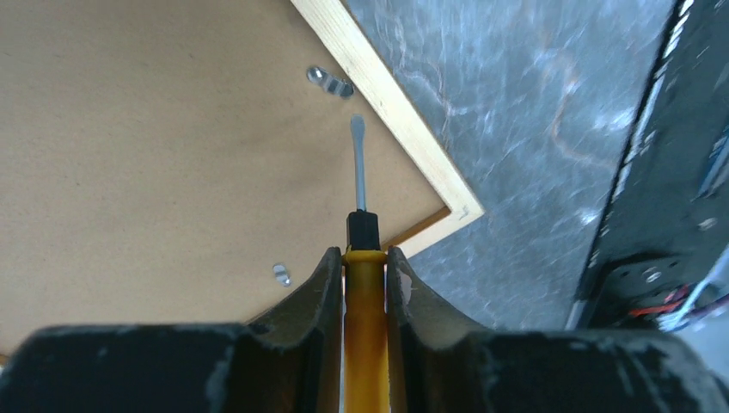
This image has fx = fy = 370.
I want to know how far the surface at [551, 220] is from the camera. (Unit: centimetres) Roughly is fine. 26
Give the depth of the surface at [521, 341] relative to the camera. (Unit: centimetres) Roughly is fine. 3
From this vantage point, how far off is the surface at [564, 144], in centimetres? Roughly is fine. 22
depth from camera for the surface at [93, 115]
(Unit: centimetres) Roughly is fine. 16
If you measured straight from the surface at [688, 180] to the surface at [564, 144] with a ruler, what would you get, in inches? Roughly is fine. 4
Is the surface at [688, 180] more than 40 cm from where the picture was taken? No.
